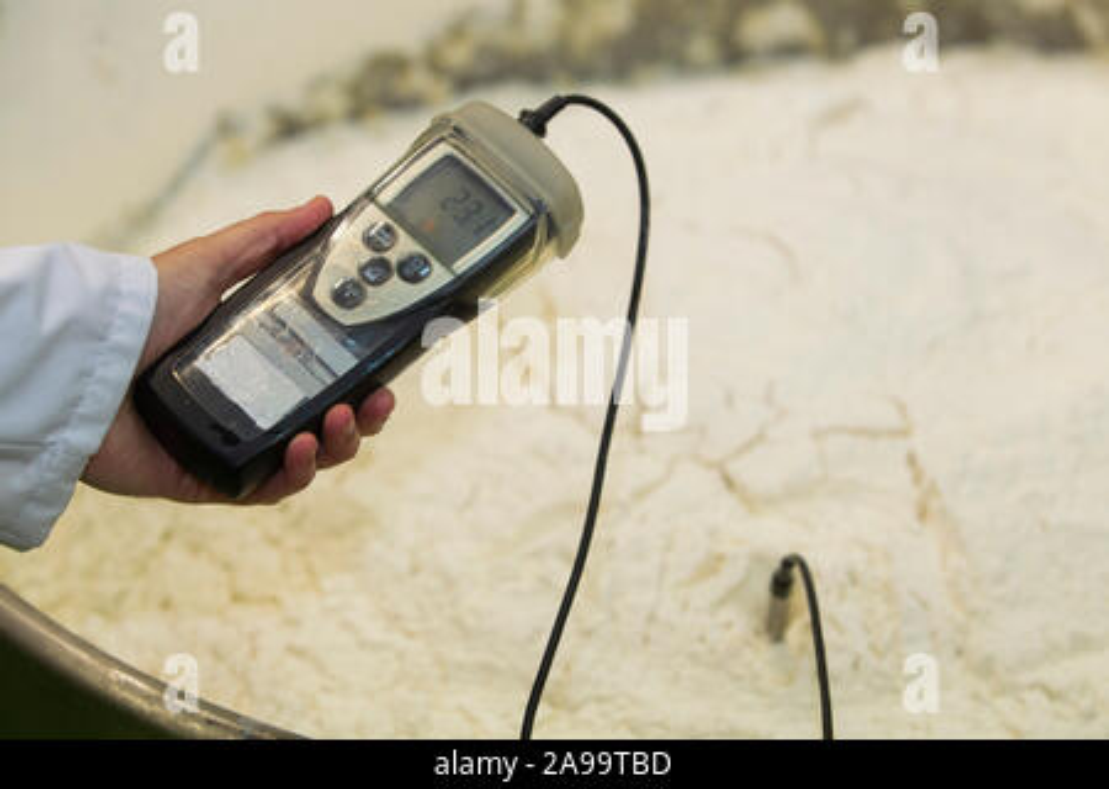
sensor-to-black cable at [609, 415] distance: 77.0 cm.
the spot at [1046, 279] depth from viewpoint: 92.1 cm.
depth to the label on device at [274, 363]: 72.3 cm.
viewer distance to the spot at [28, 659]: 69.3 cm.
